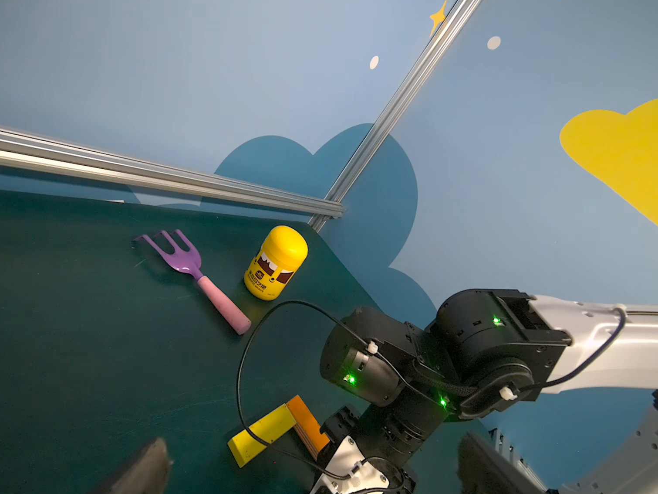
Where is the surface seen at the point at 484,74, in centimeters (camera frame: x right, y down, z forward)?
(33.2, -34.2, 67.5)

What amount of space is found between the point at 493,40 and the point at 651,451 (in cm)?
70.2

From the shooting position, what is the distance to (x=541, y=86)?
2.057ft

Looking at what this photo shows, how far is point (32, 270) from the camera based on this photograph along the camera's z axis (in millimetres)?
297

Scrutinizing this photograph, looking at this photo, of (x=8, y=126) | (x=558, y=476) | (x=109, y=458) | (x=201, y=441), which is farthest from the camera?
(x=558, y=476)

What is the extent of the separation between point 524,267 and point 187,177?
674 mm

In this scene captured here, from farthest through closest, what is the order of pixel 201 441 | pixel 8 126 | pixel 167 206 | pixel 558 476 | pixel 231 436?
1. pixel 558 476
2. pixel 167 206
3. pixel 8 126
4. pixel 231 436
5. pixel 201 441

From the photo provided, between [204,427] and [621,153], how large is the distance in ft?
2.580

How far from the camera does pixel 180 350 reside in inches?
13.22

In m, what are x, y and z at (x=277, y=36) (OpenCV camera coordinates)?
(-0.082, -0.302, 0.472)

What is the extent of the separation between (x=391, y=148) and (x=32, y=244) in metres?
0.714

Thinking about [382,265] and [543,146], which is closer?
[543,146]

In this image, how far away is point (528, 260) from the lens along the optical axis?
0.634 meters

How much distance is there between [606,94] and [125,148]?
824mm

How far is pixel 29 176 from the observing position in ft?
1.178

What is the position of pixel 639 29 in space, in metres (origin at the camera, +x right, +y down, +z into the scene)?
(0.527, -0.346, 0.560)

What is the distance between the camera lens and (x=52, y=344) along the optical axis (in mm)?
262

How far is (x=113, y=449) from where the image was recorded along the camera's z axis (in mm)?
235

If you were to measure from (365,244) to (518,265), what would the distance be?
348mm

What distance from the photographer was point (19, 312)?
26.3cm

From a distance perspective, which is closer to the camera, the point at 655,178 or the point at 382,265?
the point at 655,178

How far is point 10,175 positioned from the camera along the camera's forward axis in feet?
1.136

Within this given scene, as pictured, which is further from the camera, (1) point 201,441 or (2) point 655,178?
(2) point 655,178
